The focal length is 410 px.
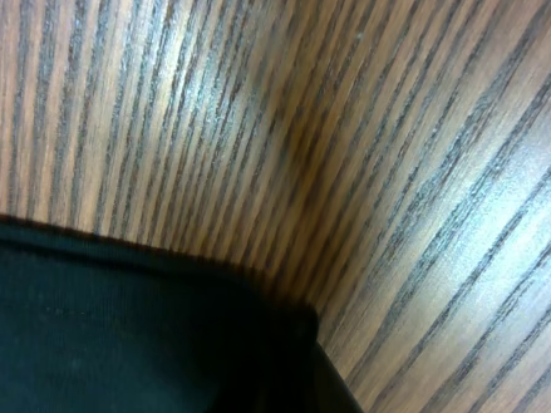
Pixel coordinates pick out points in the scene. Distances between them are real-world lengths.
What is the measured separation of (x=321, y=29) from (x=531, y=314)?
7.4 centimetres

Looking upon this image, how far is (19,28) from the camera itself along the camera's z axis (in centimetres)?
7.2

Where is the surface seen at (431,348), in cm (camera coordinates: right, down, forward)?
(3.6, 3.3, 9.2)

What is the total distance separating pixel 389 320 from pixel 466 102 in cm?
4.9

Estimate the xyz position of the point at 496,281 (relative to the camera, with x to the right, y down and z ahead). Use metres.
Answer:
(0.047, 0.016, 0.084)

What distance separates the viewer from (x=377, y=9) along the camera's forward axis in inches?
2.60

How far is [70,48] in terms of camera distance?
0.239 ft

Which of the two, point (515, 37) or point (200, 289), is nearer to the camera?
point (515, 37)

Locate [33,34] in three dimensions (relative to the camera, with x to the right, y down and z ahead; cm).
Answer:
(-4.2, -3.0, 7.2)

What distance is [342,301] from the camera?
0.089 metres

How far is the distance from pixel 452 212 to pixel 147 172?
60mm

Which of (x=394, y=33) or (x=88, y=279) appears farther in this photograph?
(x=88, y=279)

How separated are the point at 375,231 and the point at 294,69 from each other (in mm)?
35

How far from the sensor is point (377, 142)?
0.075m

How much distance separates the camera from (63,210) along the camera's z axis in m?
0.085

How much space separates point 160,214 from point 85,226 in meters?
0.017

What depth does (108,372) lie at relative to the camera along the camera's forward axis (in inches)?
3.97

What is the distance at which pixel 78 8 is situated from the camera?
0.070 metres

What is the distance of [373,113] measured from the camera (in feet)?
0.239
